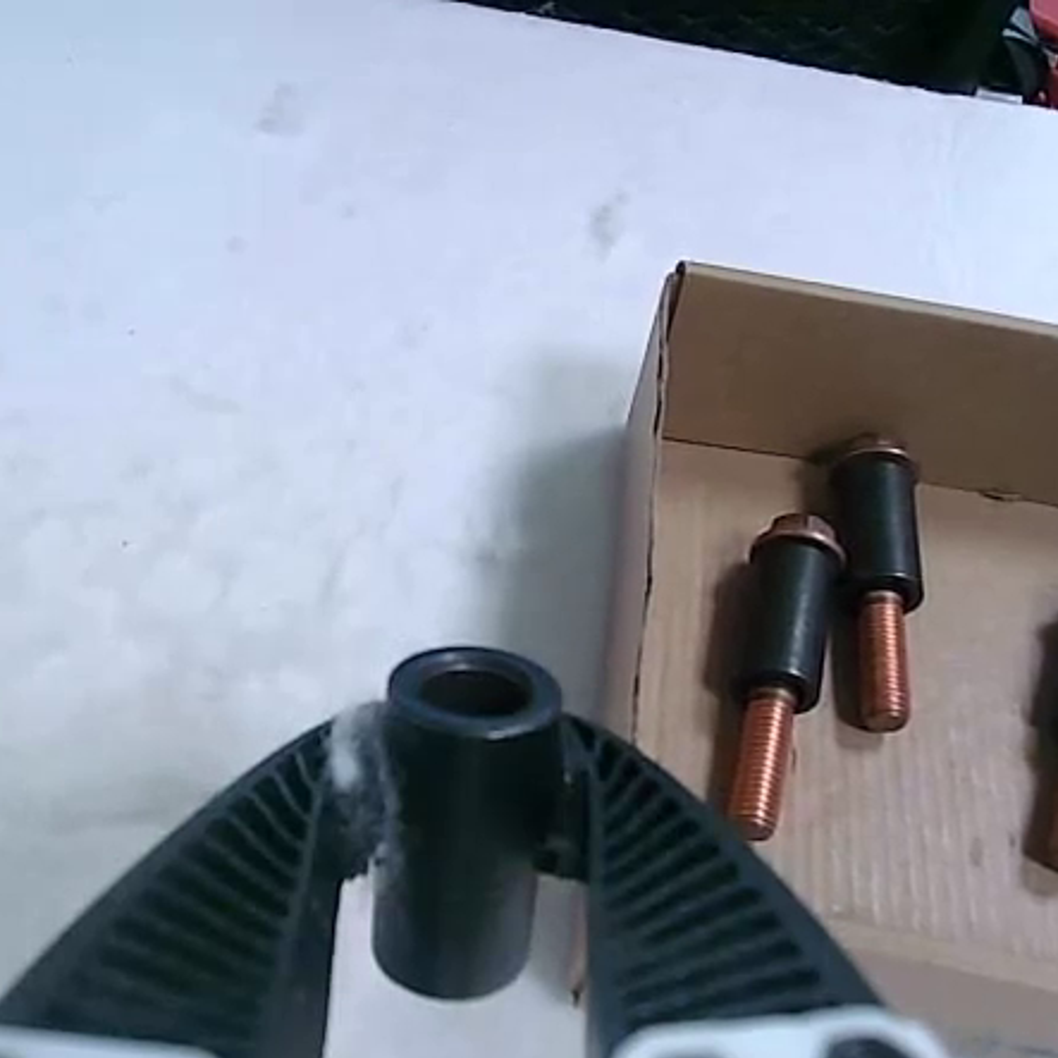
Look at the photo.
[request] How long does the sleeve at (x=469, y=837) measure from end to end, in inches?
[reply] Roughly 1.6 in.
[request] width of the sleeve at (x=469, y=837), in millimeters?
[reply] Roughly 20 mm.
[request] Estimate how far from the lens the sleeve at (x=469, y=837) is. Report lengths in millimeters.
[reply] Roughly 118 mm.
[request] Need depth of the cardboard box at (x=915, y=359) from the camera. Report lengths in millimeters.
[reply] Roughly 239 mm.
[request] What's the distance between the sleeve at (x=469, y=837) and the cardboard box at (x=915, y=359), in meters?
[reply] Roughly 0.172 m.
